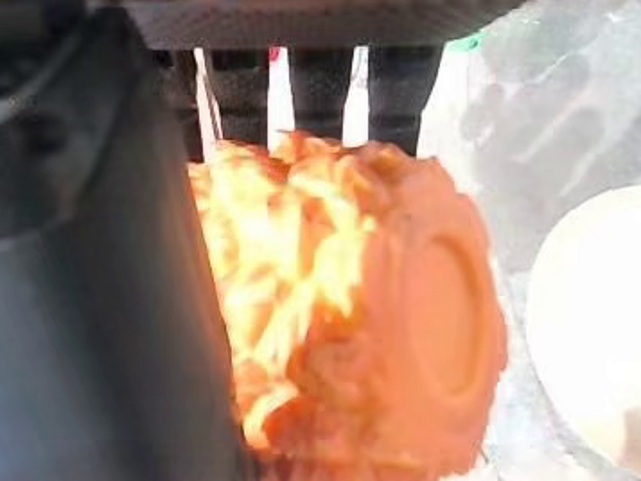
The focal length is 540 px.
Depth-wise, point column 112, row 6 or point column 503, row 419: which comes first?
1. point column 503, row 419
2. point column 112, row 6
2
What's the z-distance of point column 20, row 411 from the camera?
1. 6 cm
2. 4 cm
1
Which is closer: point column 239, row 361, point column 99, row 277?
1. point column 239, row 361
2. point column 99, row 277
2
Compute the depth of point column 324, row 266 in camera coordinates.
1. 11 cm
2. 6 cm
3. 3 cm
1
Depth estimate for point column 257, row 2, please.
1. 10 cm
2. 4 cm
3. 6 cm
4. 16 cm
3
